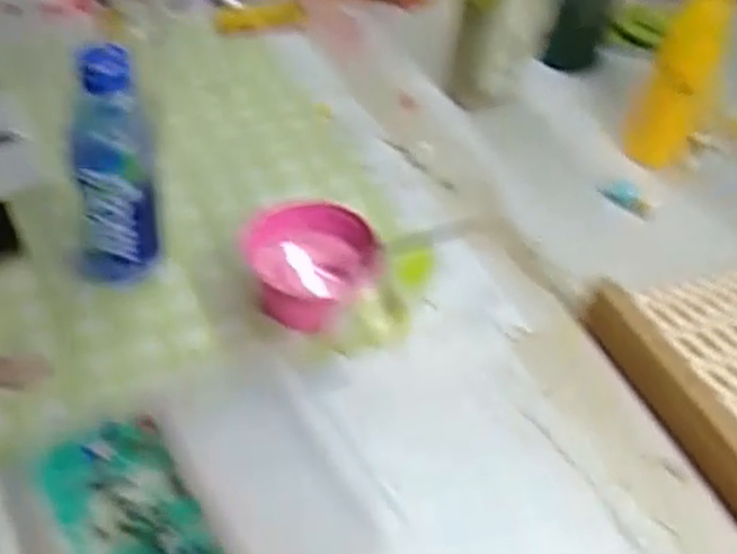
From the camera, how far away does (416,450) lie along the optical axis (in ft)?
2.063

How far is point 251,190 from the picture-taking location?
0.842m

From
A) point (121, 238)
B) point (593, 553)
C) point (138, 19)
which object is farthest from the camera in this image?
point (138, 19)

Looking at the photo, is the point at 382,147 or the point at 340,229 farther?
the point at 382,147

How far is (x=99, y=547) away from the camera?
0.545 metres

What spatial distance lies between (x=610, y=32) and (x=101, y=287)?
0.696m

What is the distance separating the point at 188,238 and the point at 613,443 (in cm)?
39.8

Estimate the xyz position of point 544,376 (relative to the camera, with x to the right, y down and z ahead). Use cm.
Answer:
(14.7, 8.3, 71.6)

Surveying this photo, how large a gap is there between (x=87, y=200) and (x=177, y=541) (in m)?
0.264

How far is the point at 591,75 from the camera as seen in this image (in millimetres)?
1054

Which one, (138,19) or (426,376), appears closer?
(426,376)

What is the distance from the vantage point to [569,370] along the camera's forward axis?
2.372 ft

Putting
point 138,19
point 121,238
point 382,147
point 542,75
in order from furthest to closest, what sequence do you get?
point 542,75
point 382,147
point 138,19
point 121,238

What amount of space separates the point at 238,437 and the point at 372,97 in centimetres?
46.6

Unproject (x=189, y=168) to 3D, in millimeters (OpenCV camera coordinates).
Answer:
(-187, -113, 860)

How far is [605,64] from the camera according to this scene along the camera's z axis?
1.054 meters

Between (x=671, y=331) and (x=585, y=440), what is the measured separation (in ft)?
0.427

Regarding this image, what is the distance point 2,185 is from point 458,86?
0.494 m

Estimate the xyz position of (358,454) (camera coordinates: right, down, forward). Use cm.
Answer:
(-0.8, 13.0, 62.4)

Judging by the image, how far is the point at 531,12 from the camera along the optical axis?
90.3cm

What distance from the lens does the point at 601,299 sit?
724mm

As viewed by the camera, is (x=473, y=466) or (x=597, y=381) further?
(x=597, y=381)

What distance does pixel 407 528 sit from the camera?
1.960 feet
